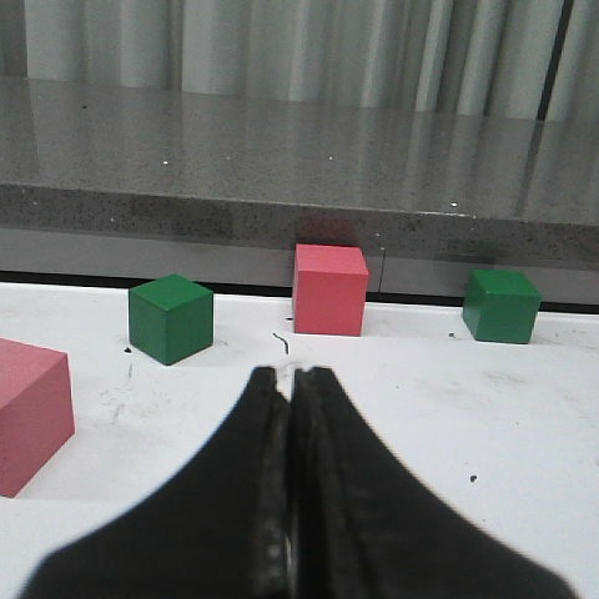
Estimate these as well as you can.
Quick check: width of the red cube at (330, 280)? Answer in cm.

~6.0 centimetres

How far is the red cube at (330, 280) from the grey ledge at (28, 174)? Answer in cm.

~29.9 centimetres

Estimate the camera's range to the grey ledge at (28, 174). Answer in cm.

~57.0 centimetres

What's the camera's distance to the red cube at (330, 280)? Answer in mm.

~506 millimetres

